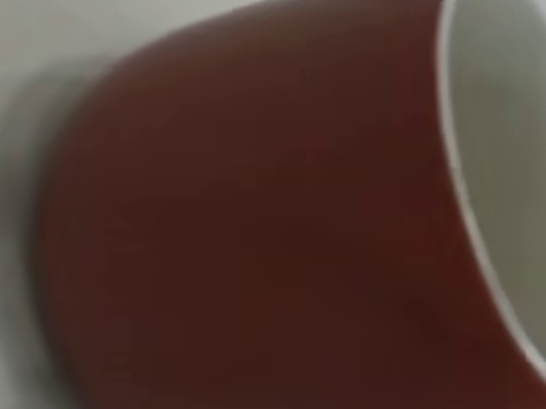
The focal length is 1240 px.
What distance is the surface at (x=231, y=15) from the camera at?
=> About 0.218 metres.
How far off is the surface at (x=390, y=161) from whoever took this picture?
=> About 0.181 metres.
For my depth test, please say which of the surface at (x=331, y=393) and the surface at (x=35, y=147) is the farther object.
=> The surface at (x=35, y=147).
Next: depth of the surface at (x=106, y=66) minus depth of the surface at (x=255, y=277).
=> About 0.070 metres.
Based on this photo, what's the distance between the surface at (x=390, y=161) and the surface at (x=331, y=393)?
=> About 0.040 metres.
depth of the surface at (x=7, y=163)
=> About 0.231 metres.
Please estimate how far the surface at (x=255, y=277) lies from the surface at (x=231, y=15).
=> About 0.051 metres.
